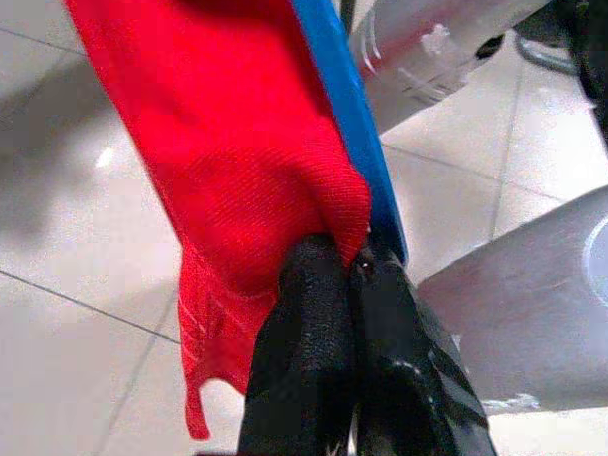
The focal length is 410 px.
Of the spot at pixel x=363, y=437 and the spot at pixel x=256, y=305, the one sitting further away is the spot at pixel x=256, y=305.
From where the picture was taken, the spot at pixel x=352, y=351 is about 6 cm away.
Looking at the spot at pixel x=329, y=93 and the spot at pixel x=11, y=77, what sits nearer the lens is the spot at pixel x=329, y=93.
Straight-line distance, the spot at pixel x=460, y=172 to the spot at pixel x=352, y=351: 94 cm.
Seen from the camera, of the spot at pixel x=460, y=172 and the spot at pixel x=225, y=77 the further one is the spot at pixel x=460, y=172.
